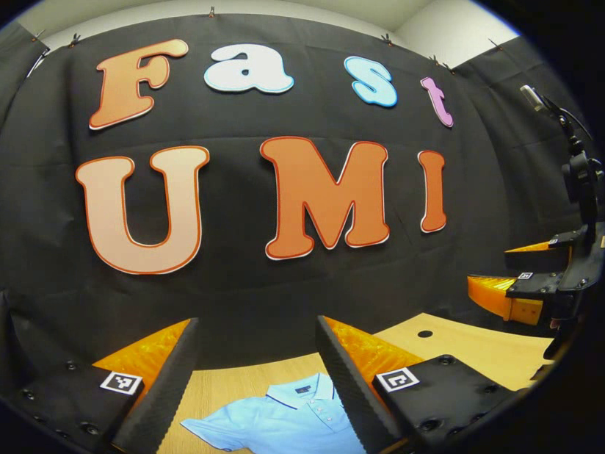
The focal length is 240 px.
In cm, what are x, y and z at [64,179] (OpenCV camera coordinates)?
(-59.5, -14.0, 35.2)

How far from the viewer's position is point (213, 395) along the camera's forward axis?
1.392ft

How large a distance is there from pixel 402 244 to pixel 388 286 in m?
0.16

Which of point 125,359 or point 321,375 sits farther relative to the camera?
point 321,375

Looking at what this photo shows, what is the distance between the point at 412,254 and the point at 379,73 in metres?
0.73

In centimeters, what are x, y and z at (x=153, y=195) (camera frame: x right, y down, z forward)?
(-33.2, -8.1, 44.8)

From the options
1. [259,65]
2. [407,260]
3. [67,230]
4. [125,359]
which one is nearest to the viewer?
[125,359]

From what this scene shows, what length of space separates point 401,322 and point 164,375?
0.87 meters

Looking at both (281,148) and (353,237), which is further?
(353,237)

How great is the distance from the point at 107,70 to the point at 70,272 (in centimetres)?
68.2

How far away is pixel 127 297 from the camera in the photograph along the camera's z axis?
17.34 inches

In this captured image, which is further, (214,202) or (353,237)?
(353,237)

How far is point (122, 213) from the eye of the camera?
42.1cm

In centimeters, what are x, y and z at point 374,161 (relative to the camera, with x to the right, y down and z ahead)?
(21.2, -20.8, 63.0)

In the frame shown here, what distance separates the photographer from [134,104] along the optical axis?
15.82 inches

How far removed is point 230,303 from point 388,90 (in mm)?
909

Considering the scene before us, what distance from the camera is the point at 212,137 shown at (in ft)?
1.58

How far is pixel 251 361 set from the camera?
57.7 centimetres

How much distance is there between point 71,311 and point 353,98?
1.07 m

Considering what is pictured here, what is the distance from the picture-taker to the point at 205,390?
44.3 cm

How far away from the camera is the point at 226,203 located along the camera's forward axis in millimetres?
508

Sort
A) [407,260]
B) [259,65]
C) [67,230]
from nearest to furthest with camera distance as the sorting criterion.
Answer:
[67,230], [259,65], [407,260]

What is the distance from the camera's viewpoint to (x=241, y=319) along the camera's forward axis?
0.55 metres
